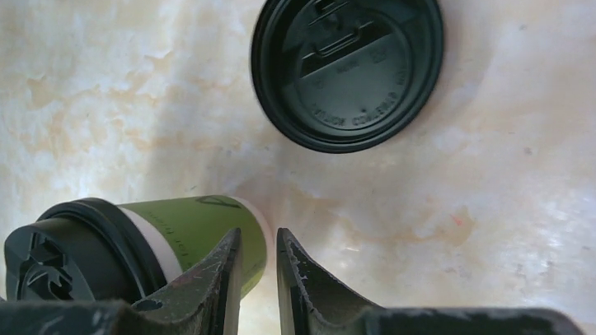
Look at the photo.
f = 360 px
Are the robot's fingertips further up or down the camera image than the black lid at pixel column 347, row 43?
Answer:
Down.
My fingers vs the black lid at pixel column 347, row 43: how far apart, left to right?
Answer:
Right: 1.7 inches.
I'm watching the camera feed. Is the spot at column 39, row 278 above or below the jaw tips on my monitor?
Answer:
Below.
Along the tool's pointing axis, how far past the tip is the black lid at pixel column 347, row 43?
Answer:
Roughly 3.4 inches.
